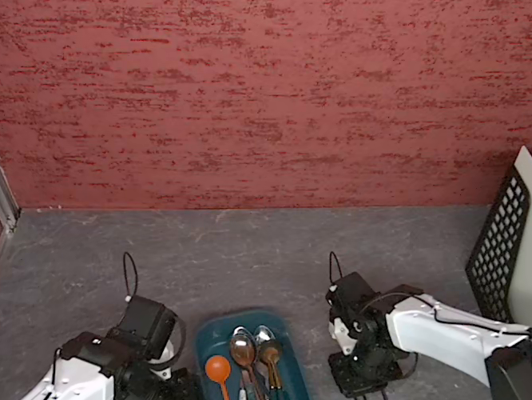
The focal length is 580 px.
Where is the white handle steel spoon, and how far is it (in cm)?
(244, 348), 99.0 cm
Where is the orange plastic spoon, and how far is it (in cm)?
(219, 370), 98.1 cm
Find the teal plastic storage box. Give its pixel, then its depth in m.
(213, 333), 0.965 m
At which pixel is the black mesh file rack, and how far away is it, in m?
(487, 266), 1.043 m
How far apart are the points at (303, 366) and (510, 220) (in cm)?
42.2
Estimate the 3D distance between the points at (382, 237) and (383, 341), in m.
0.49
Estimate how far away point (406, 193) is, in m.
1.23
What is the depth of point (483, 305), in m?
1.07
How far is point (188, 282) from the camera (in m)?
1.12
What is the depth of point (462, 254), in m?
1.17
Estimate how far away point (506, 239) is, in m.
0.97
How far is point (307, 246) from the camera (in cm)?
117.6
